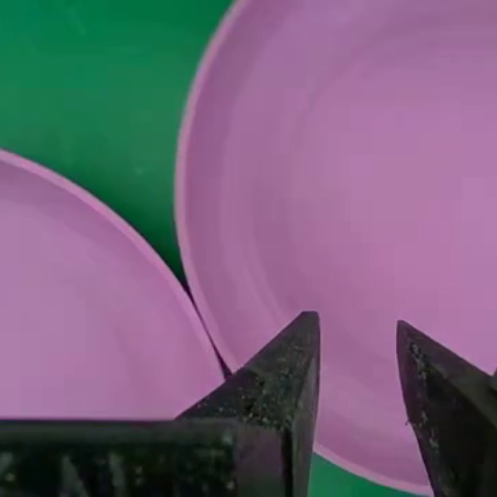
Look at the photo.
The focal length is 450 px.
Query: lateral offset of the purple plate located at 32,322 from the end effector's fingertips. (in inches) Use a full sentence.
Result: The side offset from the fingertips to the purple plate located at 32,322 works out to 4.0 inches left.
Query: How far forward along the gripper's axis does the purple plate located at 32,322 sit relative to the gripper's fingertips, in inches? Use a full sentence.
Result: Looking down the gripper's axis, the fingertips are behind the purple plate located at 32,322 by 1.4 inches.
